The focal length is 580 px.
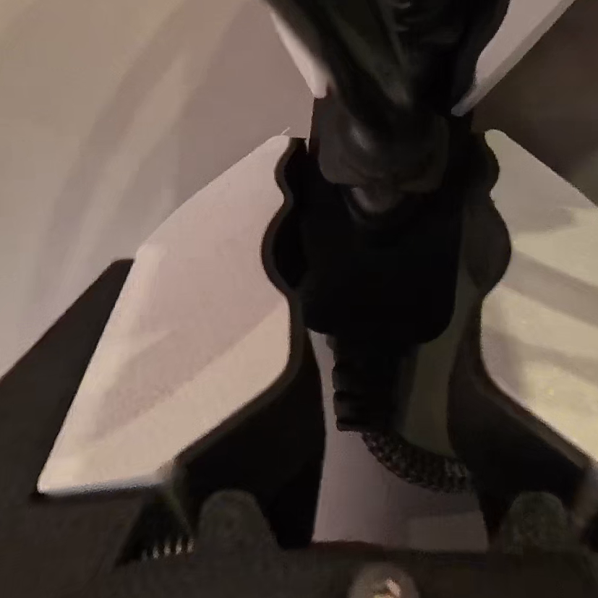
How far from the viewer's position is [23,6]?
0.170 m

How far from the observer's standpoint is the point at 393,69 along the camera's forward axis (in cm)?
6.6

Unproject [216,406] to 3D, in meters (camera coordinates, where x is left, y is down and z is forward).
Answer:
(0.009, 0.012, 0.075)

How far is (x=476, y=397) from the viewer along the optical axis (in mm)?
71

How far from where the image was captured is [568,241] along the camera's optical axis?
0.291ft

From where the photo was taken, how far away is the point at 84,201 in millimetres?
172

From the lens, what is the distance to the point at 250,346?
0.081 metres

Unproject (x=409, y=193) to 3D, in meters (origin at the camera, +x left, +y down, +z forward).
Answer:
(-0.021, -0.020, 0.103)

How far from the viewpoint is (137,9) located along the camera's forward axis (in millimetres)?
164

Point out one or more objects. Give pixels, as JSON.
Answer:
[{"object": "braided cord", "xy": [415, 455]}]

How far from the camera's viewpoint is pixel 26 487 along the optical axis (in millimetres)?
71
